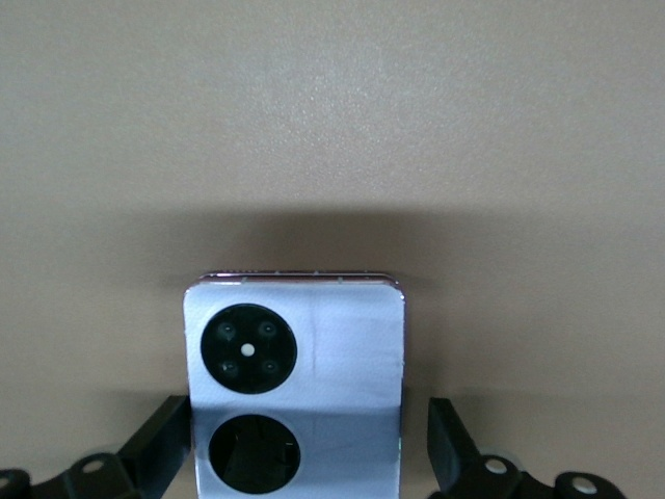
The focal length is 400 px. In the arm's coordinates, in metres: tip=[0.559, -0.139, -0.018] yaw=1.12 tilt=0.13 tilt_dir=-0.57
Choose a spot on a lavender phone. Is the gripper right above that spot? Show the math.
Lavender phone: at (293, 386)
Where the gripper would land: (310, 406)
Error right in the image ≈ -0.004 m
Error up in the image ≈ 0.024 m
Image right, in the arm's axes = (cos(yaw), sin(yaw)) = (cos(1.12), sin(1.12)) = (0.436, 0.900)
Image up, in the arm's axes = (-sin(yaw), cos(yaw)) = (-0.900, 0.436)
Move = error right * image right + error up * image up = -0.004 * (0.436, 0.900) + 0.024 * (-0.900, 0.436) = (-0.023, 0.007) m
Target = tip + move = (0.559, -0.139) + (-0.023, 0.007) = (0.536, -0.132) m
Distance to move = sqrt((-0.023)^2 + 0.007^2) = 0.024 m
Lined up (within 0.02 m)? 0.024 >= 0.02, so no
